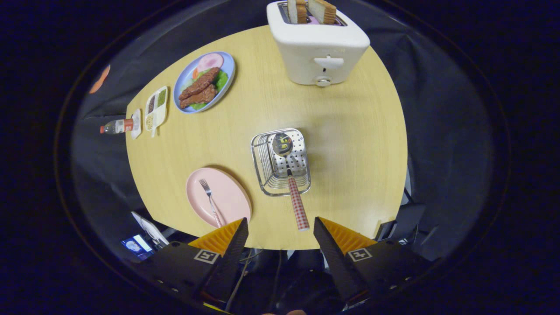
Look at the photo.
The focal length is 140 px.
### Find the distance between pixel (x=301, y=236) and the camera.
The camera is 0.321 meters from pixel (x=301, y=236).

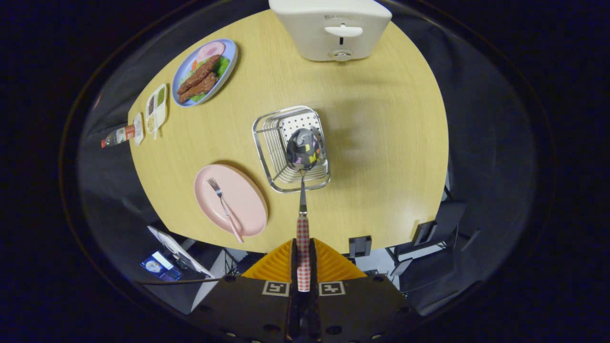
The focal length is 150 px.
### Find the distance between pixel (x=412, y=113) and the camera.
The camera is 0.200 meters from pixel (x=412, y=113).

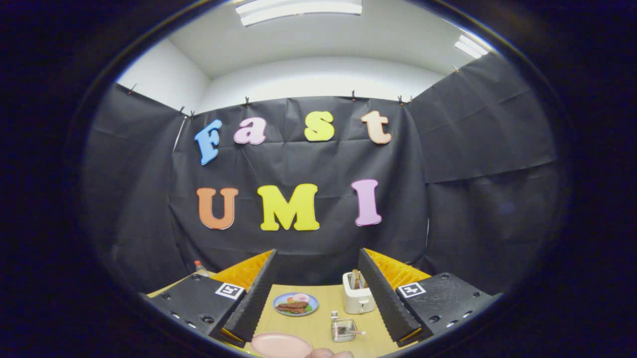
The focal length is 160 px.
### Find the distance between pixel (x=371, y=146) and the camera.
The camera is 0.988 meters from pixel (x=371, y=146).

